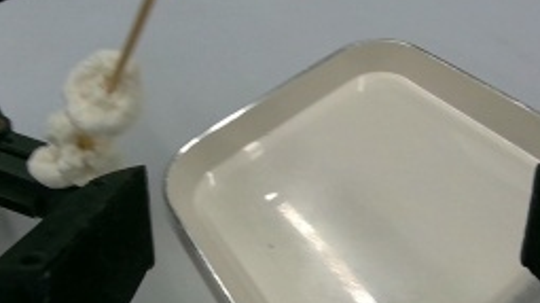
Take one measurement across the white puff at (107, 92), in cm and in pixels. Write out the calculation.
Actual size: about 2.3 cm
Edges: (64, 92), (138, 92)
Size in pixels = 138 - 64 = 74 px
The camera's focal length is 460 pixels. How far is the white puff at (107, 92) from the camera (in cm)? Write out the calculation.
Distance from the camera = focal length * actual size / size in pixels = 460 * 2.3 / 74 = 14.3 cm
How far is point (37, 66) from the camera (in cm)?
34.7
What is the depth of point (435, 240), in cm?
18.5
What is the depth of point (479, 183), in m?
0.199
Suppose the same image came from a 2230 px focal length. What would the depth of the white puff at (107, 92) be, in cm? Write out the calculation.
Distance from the camera = focal length * actual size / size in pixels = 2230 * 2.3 / 74 = 69.3 cm
